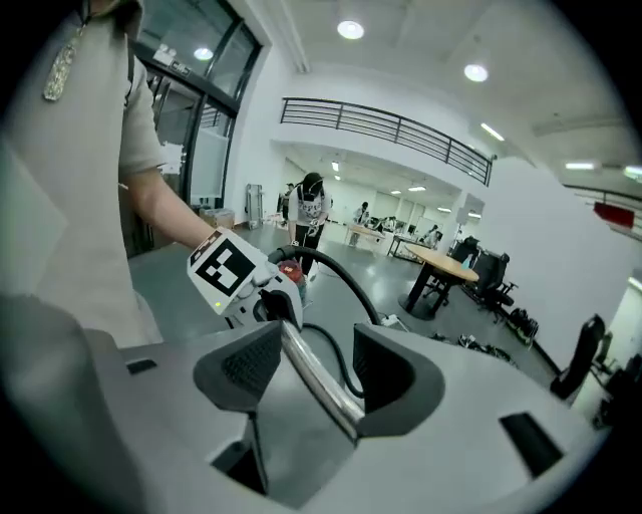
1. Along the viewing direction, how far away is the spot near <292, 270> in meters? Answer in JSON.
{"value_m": 1.3}
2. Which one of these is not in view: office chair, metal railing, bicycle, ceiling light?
Bicycle
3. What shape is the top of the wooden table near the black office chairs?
The tabletop is rounded.
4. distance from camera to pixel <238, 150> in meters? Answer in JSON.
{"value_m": 2.6}
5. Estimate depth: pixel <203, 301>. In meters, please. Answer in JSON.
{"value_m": 1.2}
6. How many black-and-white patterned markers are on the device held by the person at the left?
One
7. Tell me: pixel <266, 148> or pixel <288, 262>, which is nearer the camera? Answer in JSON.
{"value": "pixel <288, 262>"}
